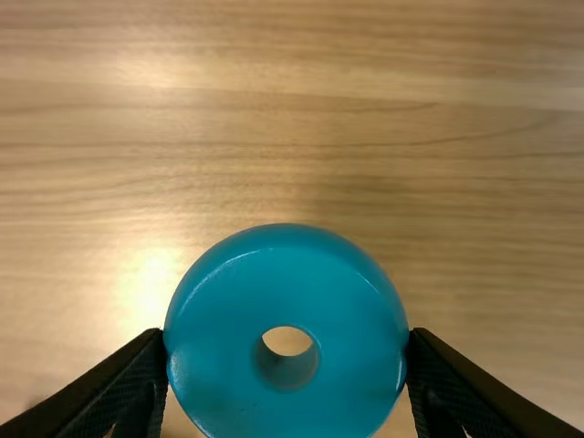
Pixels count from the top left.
The estimated depth of the spot at pixel column 328, row 61 from the camera is 15.3 centimeters.
In this image, the depth of the spot at pixel column 558, row 40 is roughly 14.8 centimeters.
Looking through the camera, the spot at pixel column 488, row 340 is about 16.1 centimeters away.
Straight-line distance, the spot at pixel column 26, row 359 to the spot at pixel column 125, row 260: 7.3 centimeters.
From the lens, the spot at pixel column 26, row 359 is about 17.3 centimeters away.
From the lens, the spot at pixel column 125, row 260 is about 16.6 centimeters away.
